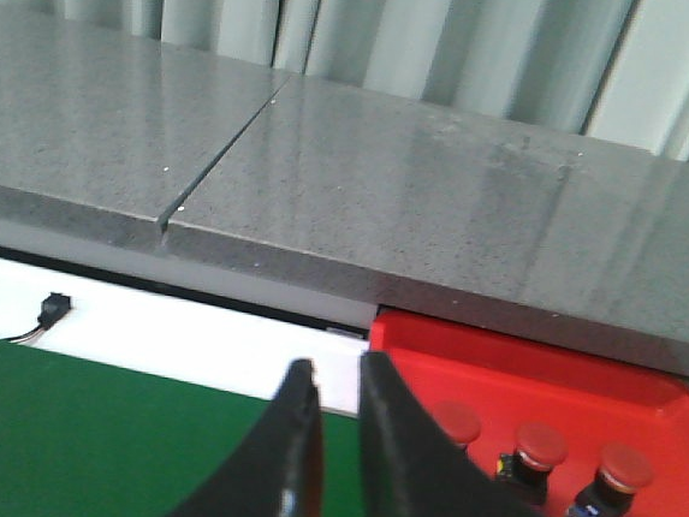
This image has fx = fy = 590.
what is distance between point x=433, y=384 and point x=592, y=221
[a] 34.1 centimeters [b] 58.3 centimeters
[a] 34.1 centimeters
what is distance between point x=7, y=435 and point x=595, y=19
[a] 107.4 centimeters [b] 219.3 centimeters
[a] 107.4 centimeters
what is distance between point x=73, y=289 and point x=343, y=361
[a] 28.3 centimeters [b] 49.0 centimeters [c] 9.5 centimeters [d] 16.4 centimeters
[a] 28.3 centimeters
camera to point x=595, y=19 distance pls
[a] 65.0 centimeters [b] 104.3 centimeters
[b] 104.3 centimeters
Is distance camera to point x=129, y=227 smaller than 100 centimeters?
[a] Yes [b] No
[a] Yes
